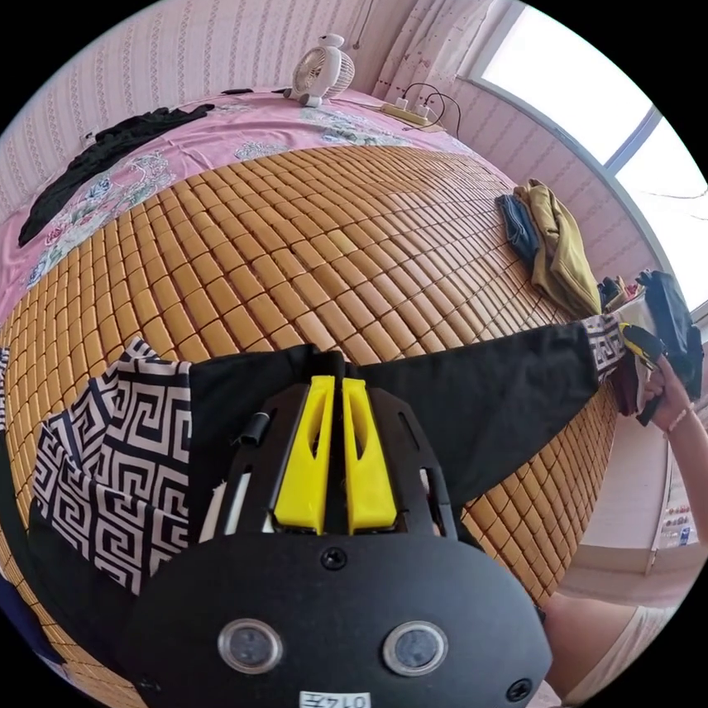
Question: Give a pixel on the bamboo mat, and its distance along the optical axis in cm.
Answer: column 274, row 244, 25.5 cm

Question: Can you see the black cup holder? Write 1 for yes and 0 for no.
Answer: 0

